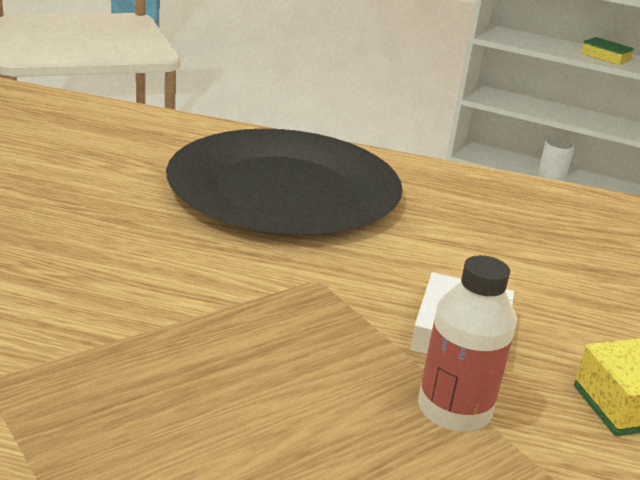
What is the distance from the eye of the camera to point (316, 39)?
395.0 centimetres

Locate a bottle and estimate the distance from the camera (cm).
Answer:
(469, 347), 55.8 cm

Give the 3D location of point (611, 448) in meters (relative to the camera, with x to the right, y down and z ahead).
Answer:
(0.202, 0.145, 0.594)

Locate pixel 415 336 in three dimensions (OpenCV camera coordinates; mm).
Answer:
(74, 75, 661)

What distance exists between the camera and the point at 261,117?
306.8 centimetres

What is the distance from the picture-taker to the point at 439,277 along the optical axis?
2.359 ft

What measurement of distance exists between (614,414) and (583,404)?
33 millimetres

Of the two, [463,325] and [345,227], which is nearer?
[463,325]

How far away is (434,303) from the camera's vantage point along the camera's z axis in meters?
0.68

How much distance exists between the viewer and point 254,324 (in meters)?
0.68

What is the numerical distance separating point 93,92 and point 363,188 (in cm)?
243.6

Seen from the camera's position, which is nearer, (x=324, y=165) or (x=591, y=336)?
(x=591, y=336)

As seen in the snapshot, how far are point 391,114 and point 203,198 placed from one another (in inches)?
96.93

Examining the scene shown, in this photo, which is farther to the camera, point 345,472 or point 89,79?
point 89,79

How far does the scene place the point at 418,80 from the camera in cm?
359.2

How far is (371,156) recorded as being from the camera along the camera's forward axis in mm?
946

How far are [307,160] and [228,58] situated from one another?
275.7cm

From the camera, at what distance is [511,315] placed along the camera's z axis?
1.851 ft
